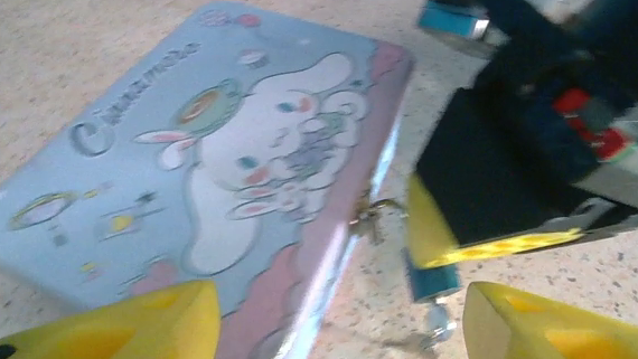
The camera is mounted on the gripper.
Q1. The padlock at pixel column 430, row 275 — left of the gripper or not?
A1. No.

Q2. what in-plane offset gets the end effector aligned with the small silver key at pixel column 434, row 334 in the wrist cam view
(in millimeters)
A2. 44 millimeters right and 92 millimeters down.

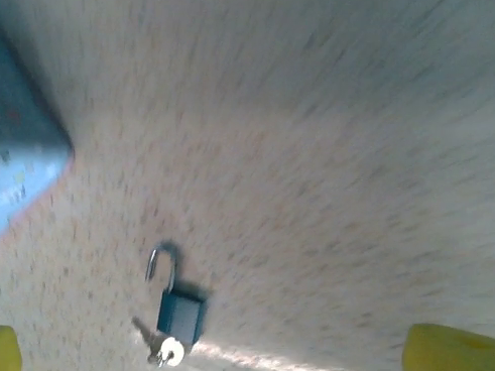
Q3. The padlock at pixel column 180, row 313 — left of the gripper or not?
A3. Yes.

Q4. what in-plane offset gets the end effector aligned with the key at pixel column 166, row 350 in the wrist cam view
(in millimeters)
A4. 23 millimeters left and 111 millimeters down.

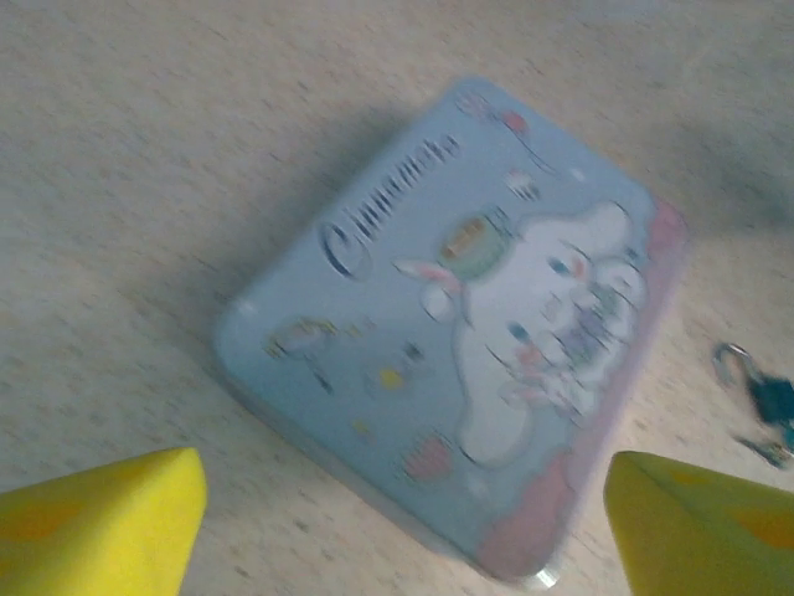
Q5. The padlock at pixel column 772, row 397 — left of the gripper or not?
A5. No.

